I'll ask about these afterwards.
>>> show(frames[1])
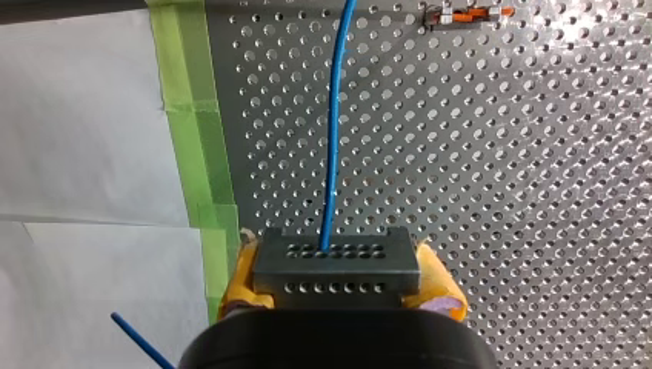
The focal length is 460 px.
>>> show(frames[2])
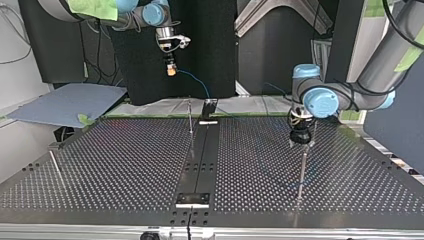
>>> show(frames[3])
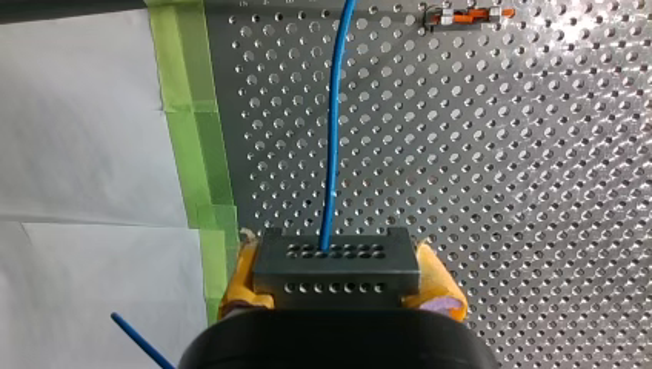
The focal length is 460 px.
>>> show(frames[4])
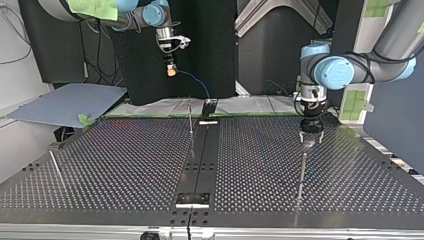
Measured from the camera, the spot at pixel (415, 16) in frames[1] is 387mm away.
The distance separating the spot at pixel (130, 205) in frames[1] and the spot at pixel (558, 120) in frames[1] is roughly 416mm.
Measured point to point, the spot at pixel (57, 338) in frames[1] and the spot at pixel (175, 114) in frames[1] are 334mm apart.
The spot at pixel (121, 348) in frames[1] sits 550mm from the camera.
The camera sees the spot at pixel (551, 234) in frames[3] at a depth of 442mm.
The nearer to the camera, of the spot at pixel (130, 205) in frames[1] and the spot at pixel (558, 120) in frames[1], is the spot at pixel (558, 120) in frames[1].
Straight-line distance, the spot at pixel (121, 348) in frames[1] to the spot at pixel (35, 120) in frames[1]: 274mm.
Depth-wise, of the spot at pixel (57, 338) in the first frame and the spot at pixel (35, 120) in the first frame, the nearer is the spot at pixel (35, 120) in the first frame.
